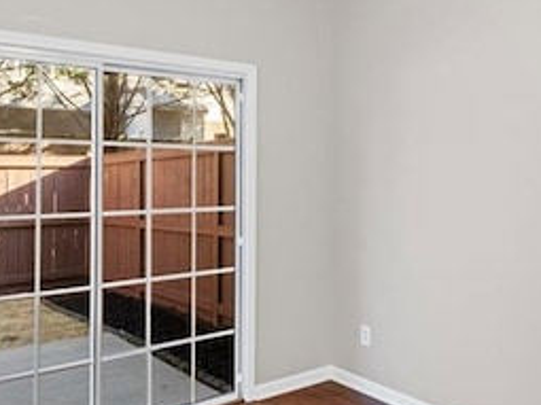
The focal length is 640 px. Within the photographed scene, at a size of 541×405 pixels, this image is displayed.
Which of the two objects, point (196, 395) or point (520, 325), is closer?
point (520, 325)

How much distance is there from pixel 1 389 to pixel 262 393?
1.51 m

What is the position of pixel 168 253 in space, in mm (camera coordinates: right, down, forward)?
(-573, 285, 3814)

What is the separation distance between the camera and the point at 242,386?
4082 millimetres

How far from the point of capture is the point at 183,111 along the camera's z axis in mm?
3824

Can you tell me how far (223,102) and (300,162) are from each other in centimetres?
65

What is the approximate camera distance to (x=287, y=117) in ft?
13.7

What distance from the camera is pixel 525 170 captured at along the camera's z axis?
3130 mm

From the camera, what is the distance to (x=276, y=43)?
4.10 meters

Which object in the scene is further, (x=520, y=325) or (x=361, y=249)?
(x=361, y=249)

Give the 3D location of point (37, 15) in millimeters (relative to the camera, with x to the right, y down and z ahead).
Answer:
(-1133, -926, 3246)

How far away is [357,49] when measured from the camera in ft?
13.6

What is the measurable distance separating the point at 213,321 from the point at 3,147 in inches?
61.7

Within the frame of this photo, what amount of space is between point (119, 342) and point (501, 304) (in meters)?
2.08

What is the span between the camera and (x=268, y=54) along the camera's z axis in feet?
13.3

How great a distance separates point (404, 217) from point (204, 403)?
5.38 ft

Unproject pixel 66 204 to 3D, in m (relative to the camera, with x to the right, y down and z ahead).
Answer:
(-1.03, 0.00, 3.44)

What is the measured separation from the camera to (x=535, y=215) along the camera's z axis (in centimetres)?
309

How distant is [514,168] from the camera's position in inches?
125

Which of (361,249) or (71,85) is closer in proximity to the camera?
(71,85)

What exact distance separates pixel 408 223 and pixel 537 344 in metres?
1.04
